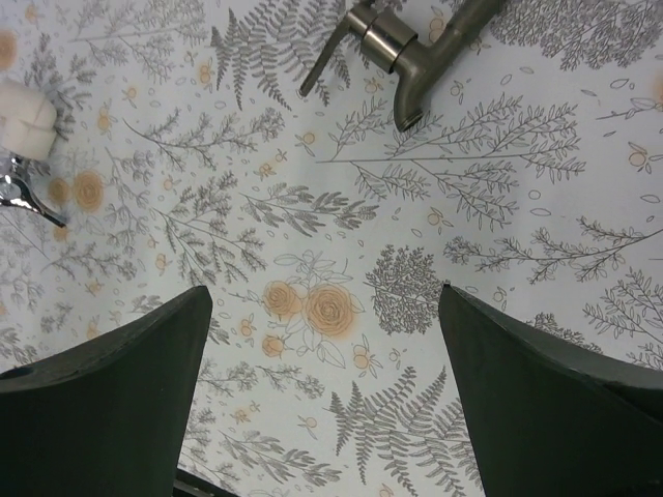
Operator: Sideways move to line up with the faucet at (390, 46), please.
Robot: Maybe 4.1 centimetres to the right.
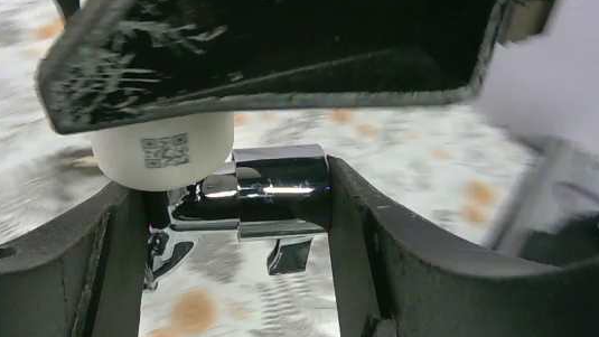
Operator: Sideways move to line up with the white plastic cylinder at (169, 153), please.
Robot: Maybe 1.6 centimetres to the left.
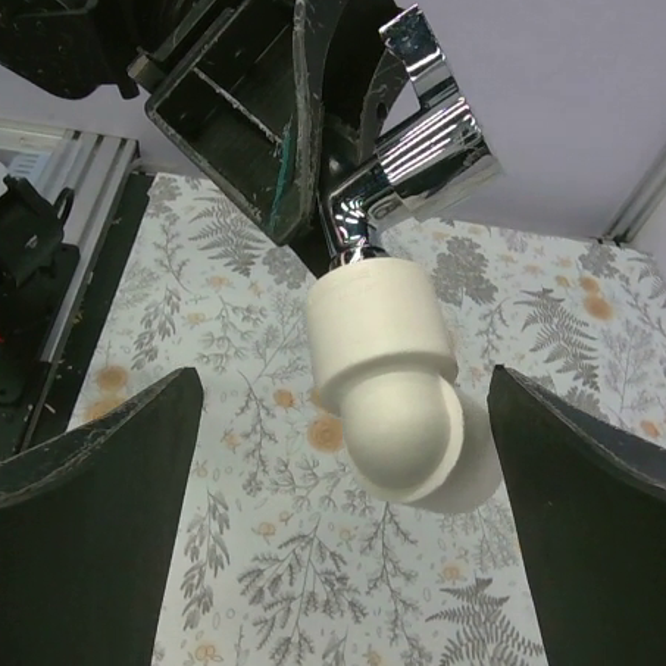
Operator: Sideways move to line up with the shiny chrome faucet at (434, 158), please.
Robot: Maybe 2.6 centimetres to the right.
